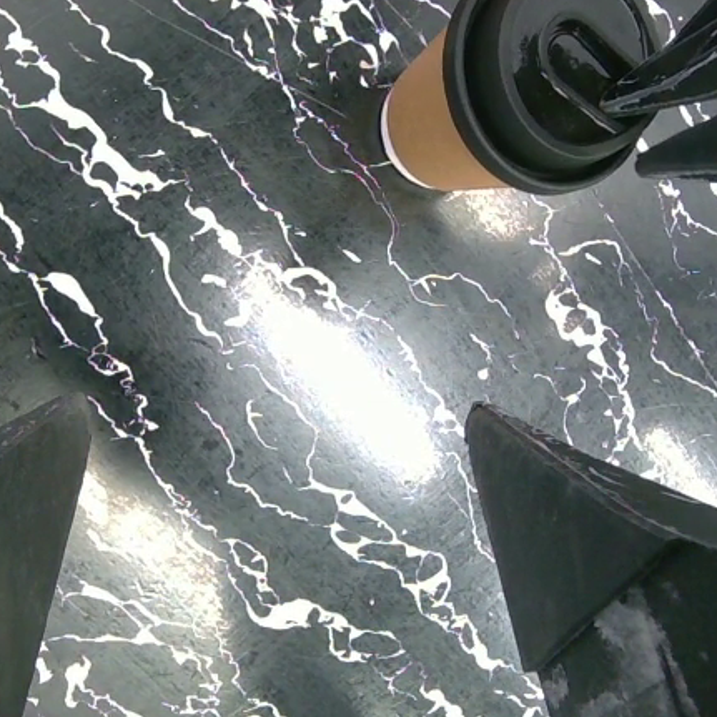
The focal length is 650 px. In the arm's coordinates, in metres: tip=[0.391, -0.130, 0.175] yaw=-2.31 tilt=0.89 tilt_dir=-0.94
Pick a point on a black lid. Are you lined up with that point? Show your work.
Black lid: pixel (548, 29)
Spot straight below the gripper: (200, 373)
Gap right in the picture ≈ 0.104 m
Gap up in the picture ≈ 0.126 m
Picture right, in the arm's axes = (cos(yaw), sin(yaw)) = (cos(-2.31), sin(-2.31)) = (-0.674, -0.739)
Picture up, in the arm's axes = (-sin(yaw), cos(yaw)) = (0.739, -0.674)
Move = gap right · picture right + gap up · picture up = 0.104 · (-0.674, -0.739) + 0.126 · (0.739, -0.674) = (0.023, -0.162) m
Target = tip + move = (0.391, -0.130) + (0.023, -0.162) = (0.414, -0.292) m
Length of the move = √(0.023² + (-0.162)²) = 0.164 m
Lined up (within 0.02 m)? 0.164 ≥ 0.02, so no
